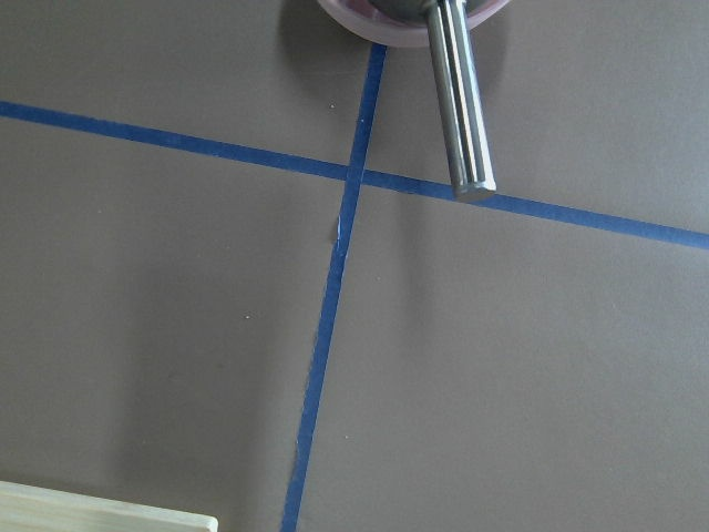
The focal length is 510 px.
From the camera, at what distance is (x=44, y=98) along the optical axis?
0.33m

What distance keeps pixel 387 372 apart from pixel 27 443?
0.23 metres

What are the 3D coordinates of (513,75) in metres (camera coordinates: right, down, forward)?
(0.104, -0.124, 0.337)

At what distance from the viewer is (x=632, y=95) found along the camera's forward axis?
0.34m

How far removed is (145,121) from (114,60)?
0.04 metres

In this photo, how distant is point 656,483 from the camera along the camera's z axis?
33.6cm

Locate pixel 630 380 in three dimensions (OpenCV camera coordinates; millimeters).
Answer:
(181, 77, 336)

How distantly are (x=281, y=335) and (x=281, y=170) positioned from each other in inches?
4.22

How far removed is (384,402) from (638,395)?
0.17 m

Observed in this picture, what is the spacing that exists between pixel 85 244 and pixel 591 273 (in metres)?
0.33

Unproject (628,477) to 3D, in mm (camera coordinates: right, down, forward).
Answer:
(179, 140, 335)

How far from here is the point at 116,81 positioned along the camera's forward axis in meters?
0.33

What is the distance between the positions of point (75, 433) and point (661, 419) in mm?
381

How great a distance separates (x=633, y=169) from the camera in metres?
0.34

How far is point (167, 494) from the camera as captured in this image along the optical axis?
328 millimetres

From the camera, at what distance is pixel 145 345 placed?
329 mm

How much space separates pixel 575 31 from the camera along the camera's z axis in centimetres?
33.9

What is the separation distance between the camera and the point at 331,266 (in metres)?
0.33
